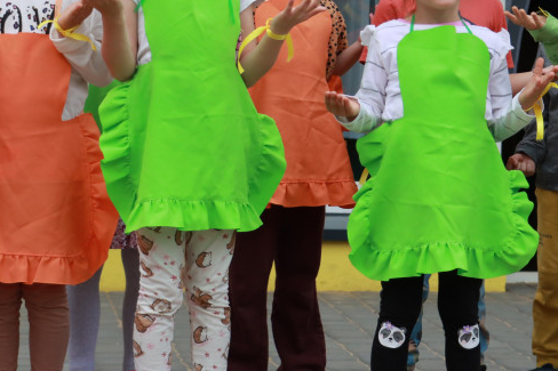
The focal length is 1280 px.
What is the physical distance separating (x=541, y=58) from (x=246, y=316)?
144cm

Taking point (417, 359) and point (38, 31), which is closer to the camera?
point (38, 31)

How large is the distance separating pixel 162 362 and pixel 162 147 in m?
0.66

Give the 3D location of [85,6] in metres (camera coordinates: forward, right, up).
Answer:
(3.78, -0.57, 0.53)

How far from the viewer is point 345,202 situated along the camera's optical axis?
4.67 m

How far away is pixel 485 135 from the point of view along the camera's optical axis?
4.02 metres

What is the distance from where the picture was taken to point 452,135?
3.96 metres

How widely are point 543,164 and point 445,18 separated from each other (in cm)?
107

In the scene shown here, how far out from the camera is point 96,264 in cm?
419

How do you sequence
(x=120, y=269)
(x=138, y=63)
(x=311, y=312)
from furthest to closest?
1. (x=120, y=269)
2. (x=311, y=312)
3. (x=138, y=63)

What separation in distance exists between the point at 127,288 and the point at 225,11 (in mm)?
1182

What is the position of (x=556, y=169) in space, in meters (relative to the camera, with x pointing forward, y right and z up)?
(4.88, 1.07, 0.06)

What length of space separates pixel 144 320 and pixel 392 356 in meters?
0.78

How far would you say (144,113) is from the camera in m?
3.95

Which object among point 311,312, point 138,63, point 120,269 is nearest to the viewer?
point 138,63

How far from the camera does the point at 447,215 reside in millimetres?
3919

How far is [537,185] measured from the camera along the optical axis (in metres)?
5.01

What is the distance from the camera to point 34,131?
4.04 metres

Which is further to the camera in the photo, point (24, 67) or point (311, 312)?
point (311, 312)

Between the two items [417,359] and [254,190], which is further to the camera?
[417,359]

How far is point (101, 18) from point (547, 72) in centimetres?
139

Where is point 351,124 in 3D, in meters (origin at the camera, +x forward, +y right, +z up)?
(4.02, 0.23, 0.19)

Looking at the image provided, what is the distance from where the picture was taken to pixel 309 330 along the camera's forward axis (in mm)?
4779
